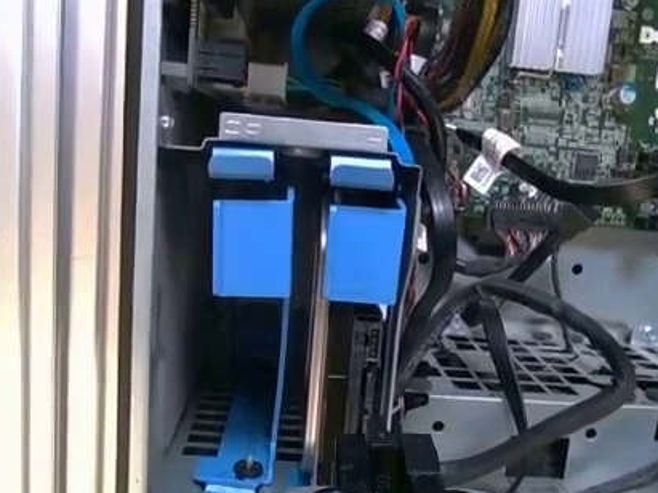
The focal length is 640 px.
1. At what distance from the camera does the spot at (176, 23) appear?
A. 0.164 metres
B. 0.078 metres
A.
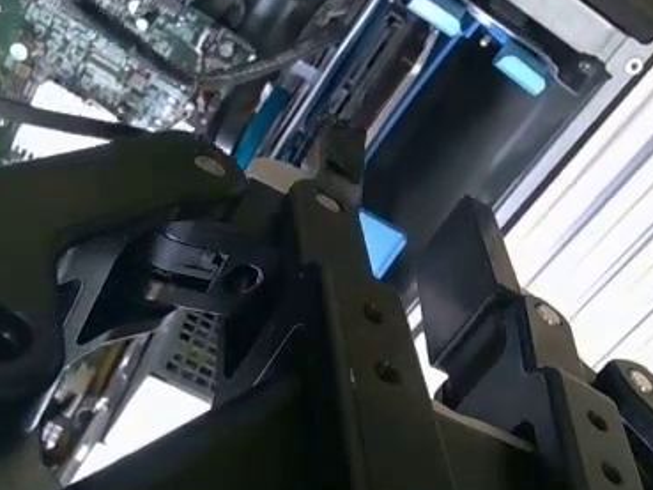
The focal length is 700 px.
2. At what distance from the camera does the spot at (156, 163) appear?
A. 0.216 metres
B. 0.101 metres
B.
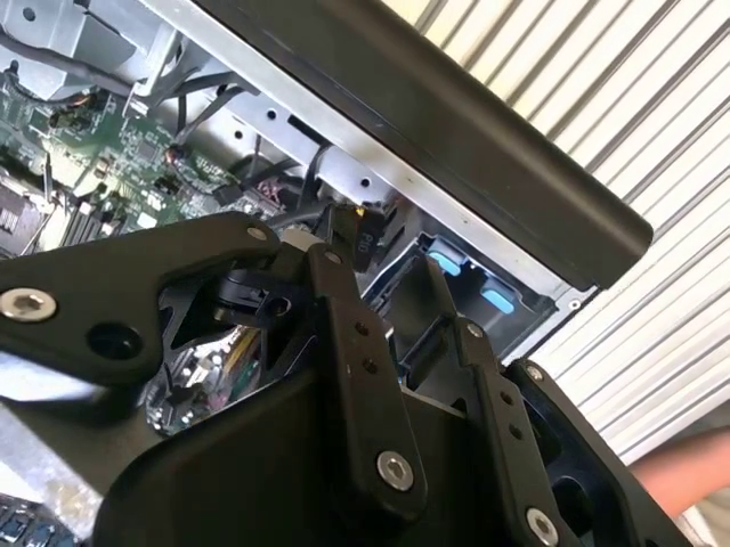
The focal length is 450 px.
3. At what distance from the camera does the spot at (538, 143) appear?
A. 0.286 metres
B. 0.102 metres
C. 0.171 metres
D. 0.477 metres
C.
